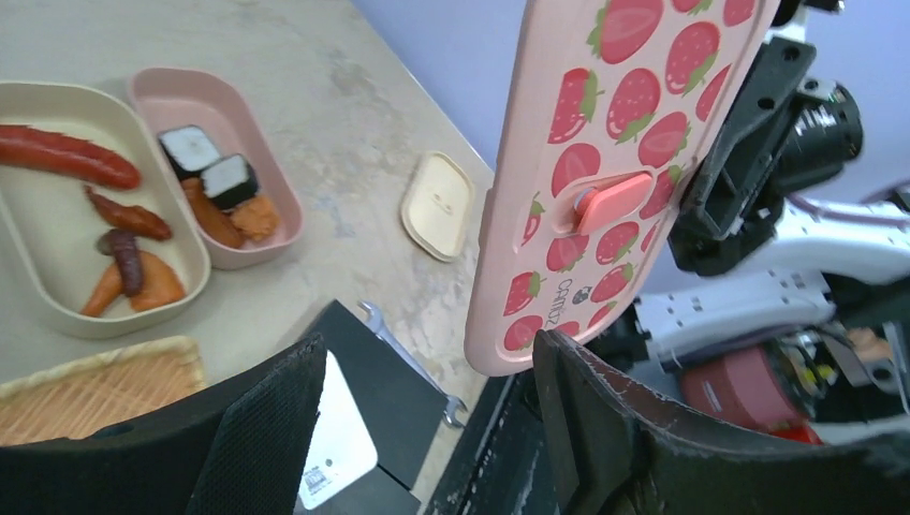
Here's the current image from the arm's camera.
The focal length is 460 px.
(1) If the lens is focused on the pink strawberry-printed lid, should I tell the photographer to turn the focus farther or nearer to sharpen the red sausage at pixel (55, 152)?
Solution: farther
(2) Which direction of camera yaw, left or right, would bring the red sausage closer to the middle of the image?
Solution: left
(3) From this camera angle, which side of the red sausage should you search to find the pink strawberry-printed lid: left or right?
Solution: right
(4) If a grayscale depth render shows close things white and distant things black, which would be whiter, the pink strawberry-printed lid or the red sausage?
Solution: the pink strawberry-printed lid
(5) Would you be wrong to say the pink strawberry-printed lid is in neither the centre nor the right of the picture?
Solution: yes
